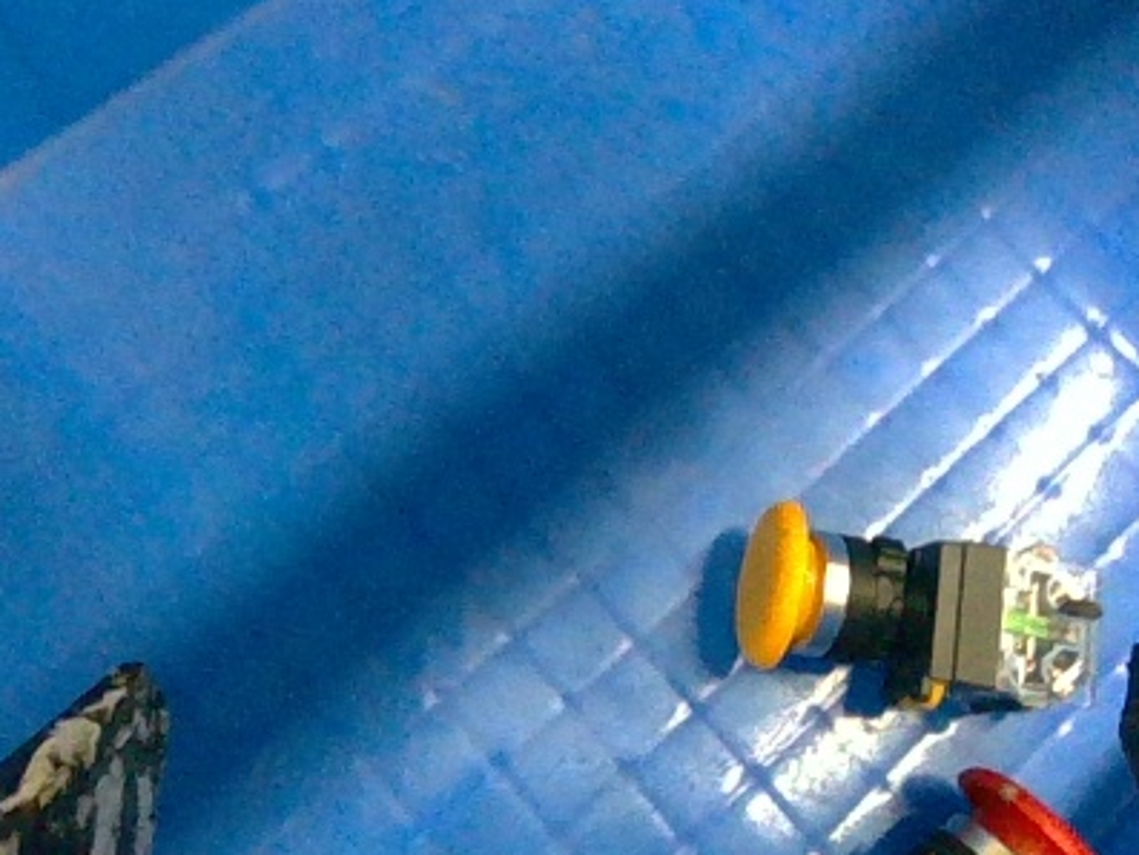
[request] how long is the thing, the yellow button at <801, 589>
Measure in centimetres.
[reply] Probably 3.6cm.
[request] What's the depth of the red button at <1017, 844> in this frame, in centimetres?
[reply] The camera is 23.9cm from the red button at <1017, 844>.
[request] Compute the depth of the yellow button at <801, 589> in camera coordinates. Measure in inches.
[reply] 9.8in or so.
